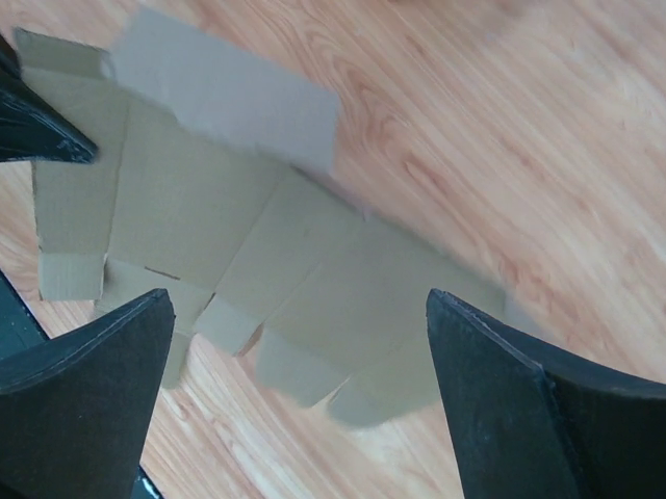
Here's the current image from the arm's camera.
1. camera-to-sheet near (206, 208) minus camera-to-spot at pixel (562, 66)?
Around -0.152 metres
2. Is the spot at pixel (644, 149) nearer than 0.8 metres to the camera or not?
Yes
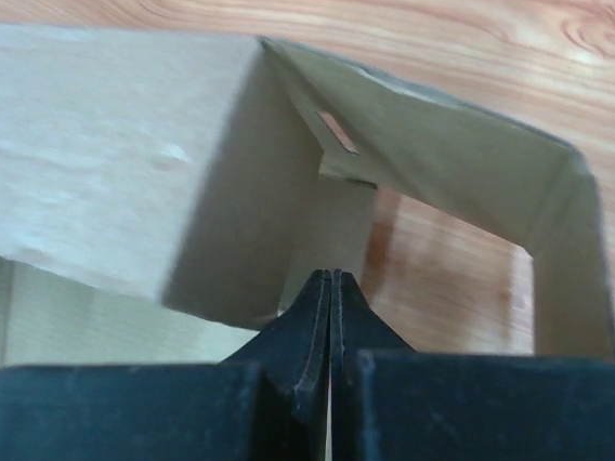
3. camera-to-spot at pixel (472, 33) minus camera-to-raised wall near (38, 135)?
Around 0.076 metres
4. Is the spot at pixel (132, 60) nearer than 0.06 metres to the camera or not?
No
